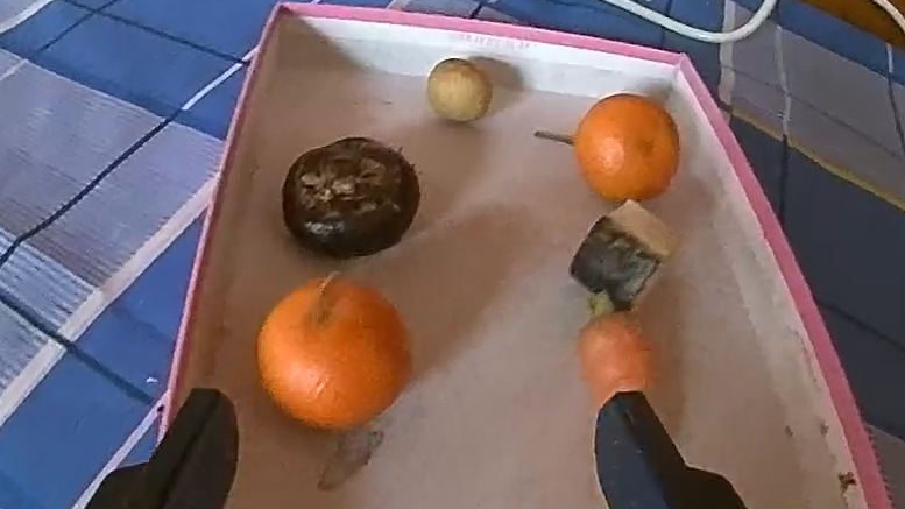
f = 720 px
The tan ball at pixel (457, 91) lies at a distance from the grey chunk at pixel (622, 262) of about 10.5 centimetres.
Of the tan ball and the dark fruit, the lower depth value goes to the dark fruit.
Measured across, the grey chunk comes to 2.6 centimetres.
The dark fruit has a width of 4.4 centimetres.
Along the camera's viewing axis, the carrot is 19.9 centimetres out.
